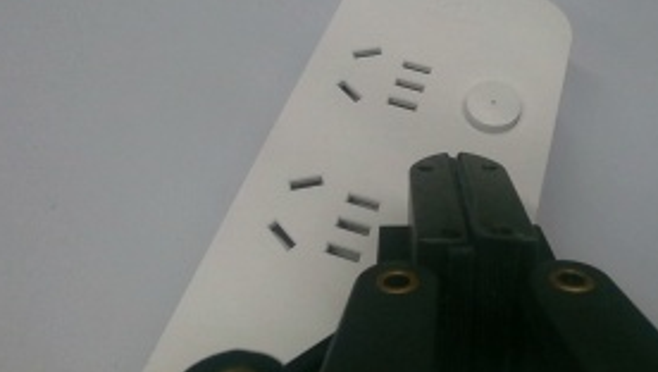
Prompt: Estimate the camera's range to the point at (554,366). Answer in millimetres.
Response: 60

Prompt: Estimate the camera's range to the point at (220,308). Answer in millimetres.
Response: 110

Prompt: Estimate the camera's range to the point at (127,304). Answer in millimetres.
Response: 146

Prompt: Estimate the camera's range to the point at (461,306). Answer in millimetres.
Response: 73

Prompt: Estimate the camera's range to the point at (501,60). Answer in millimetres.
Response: 134

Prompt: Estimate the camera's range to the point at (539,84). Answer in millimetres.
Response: 129

